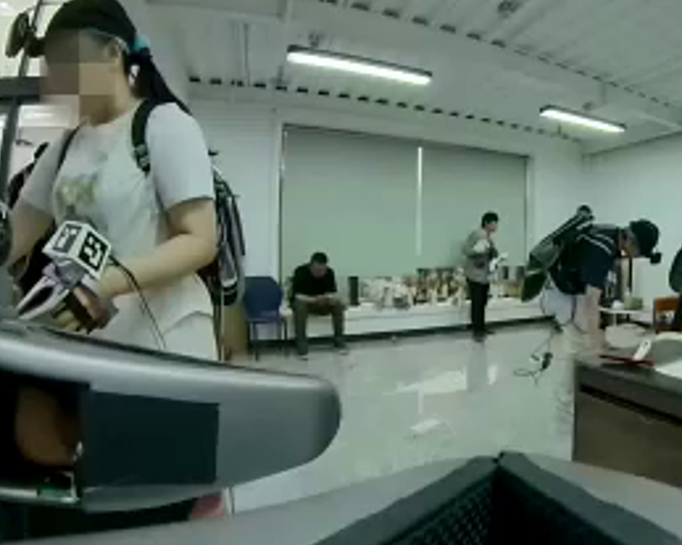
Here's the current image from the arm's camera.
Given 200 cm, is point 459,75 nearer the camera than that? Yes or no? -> no
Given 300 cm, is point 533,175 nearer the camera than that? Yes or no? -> no
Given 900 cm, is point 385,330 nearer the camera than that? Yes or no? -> yes
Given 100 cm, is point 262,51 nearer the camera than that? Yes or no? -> no
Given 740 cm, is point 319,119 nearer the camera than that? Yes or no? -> yes
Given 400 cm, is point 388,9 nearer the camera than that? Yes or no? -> yes
